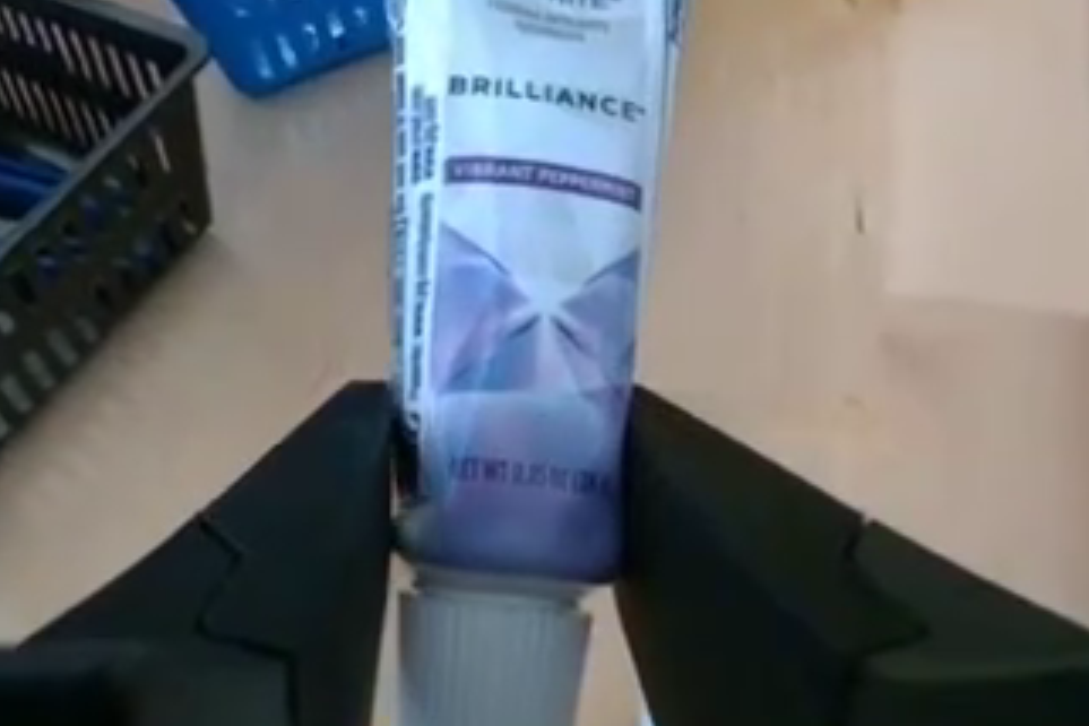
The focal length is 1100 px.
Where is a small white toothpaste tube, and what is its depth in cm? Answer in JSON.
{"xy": [537, 39], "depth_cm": 10.1}
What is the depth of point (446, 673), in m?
0.097
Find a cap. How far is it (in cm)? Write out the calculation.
Pixel: (493, 646)
Edges: (398, 700), (573, 718)
Span in pixels = √((573 − 398)² + (718 − 700)²) = 176 px
Real span ≈ 1.6 cm
Depth = focal length × real span ÷ span in pixels = 1100 × 1.6 ÷ 176 = 10.0 cm
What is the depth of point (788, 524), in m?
0.073
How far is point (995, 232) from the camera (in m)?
0.225
